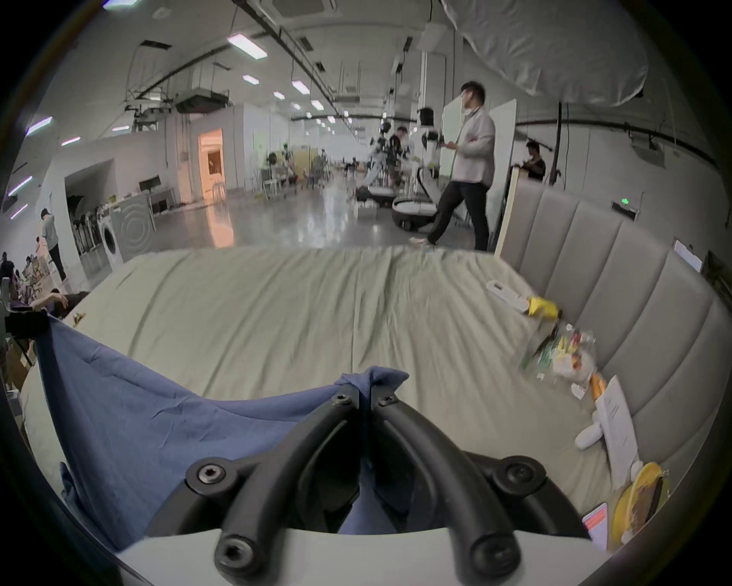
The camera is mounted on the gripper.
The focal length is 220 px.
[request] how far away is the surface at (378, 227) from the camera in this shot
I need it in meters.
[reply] 2.669 m.
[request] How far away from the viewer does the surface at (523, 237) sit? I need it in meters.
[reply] 0.642 m.
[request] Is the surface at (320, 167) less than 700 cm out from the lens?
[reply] Yes.
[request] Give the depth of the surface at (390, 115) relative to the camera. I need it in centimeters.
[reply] 517.0 cm.
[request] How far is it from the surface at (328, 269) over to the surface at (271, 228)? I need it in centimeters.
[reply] 262.1 cm.
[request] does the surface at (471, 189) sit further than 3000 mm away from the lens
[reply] No.
